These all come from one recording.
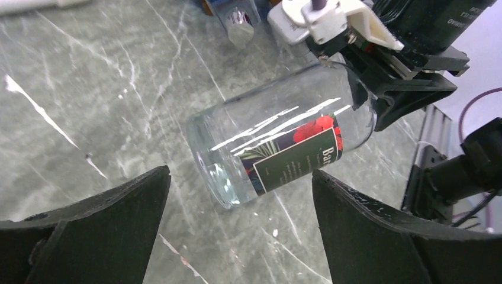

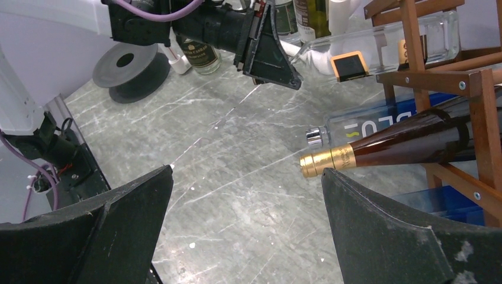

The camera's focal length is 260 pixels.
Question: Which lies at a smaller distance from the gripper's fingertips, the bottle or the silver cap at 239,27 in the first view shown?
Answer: bottle

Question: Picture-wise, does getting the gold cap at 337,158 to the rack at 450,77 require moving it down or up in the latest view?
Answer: up

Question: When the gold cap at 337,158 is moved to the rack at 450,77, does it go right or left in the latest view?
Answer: right

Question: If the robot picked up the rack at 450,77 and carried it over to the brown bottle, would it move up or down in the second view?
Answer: down

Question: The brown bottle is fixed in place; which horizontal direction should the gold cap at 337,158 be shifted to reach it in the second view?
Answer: right

